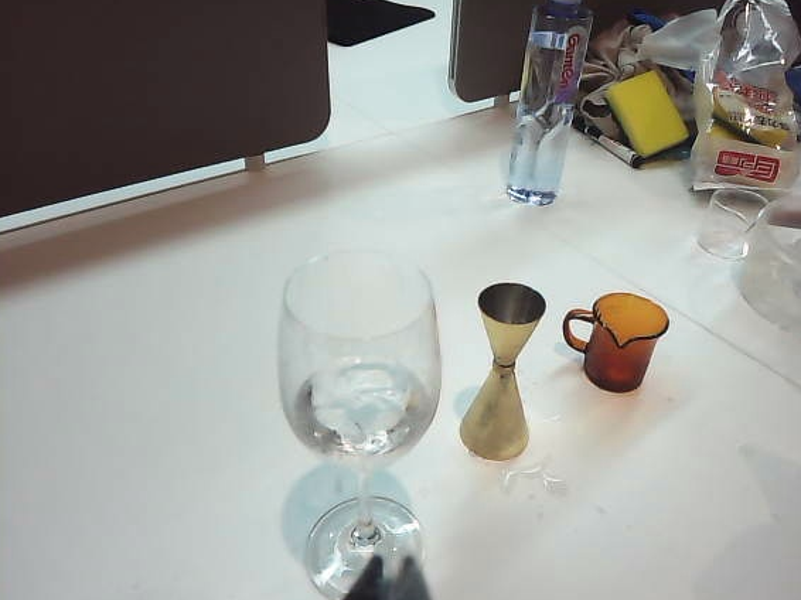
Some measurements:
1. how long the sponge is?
10.2 cm
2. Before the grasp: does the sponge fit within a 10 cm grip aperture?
yes
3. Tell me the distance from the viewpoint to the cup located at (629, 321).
52.2 cm
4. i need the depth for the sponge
84.5 cm
